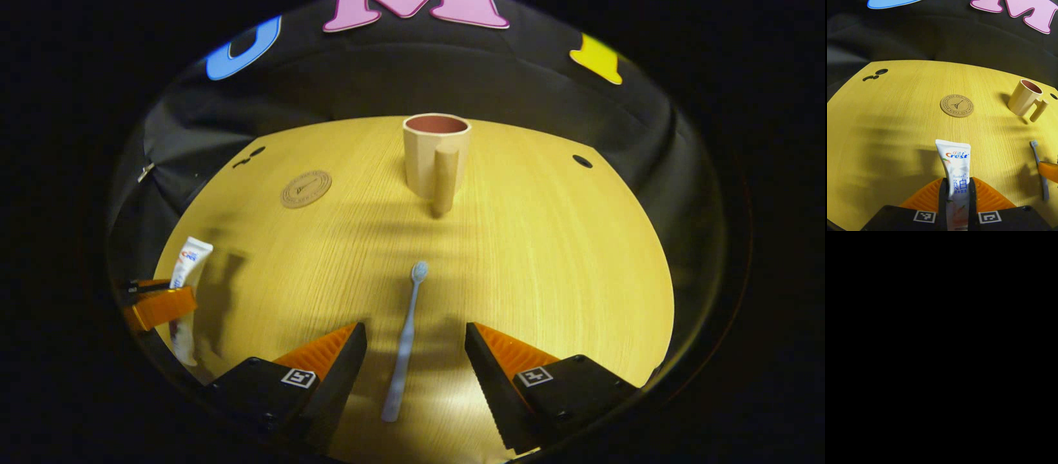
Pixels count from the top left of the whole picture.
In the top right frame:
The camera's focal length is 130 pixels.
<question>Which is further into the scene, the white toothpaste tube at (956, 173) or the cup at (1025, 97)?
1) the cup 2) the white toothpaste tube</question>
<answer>1</answer>
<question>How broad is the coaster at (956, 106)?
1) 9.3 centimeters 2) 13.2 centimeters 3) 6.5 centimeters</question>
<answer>1</answer>
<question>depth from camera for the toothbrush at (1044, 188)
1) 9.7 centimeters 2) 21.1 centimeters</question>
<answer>2</answer>
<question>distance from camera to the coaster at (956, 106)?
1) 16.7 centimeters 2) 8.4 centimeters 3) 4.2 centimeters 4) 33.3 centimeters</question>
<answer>4</answer>
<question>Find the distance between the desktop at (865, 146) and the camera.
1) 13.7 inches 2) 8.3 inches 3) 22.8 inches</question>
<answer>2</answer>
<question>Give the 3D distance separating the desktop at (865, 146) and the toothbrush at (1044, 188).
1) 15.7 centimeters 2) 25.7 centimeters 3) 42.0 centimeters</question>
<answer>3</answer>
